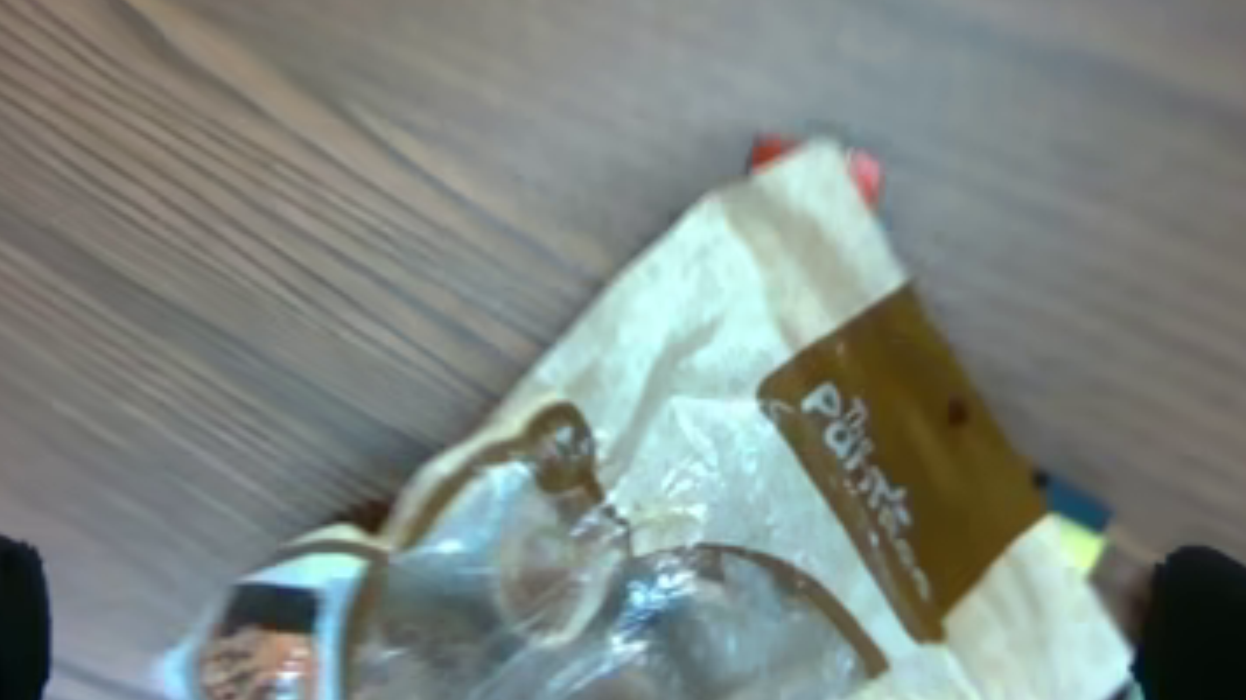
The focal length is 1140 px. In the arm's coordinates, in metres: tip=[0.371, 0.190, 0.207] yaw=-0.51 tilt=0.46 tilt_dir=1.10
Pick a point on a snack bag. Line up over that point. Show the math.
Snack bag: pixel (719, 554)
Going straight down, the gripper lands at: (623, 349)
Gap right in the image: about 0.022 m
Gap up in the image: about -0.048 m
Image right, in the arm's axes = (cos(yaw), sin(yaw)) = (cos(-0.51), sin(-0.51)) = (0.873, -0.488)
Image up, in the arm's axes = (-sin(yaw), cos(yaw)) = (0.488, 0.873)
Move = gap right * image right + gap up * image up = 0.022 * (0.873, -0.488) + (-0.048) * (0.488, 0.873) = (-0.004, -0.053) m
Goal = tip + move = (0.371, 0.190) + (-0.004, -0.053) = (0.367, 0.137) m
Distance to move = sqrt((-0.004)^2 + (-0.053)^2) = 0.053 m
Lined up to begin with (within 0.02 m)? 0.053 >= 0.02, so no
